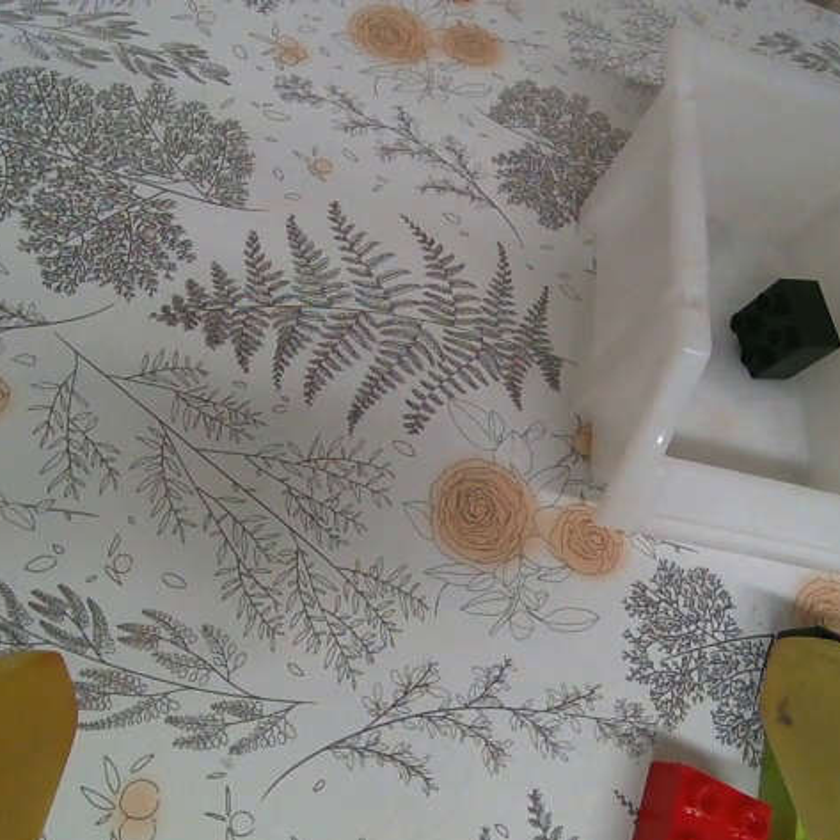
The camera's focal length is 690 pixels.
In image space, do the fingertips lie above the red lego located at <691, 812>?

Yes

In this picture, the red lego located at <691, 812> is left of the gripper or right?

Right

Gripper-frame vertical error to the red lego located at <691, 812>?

0.124 metres down

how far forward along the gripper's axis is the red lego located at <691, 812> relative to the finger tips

0.067 metres

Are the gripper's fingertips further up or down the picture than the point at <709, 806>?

Up

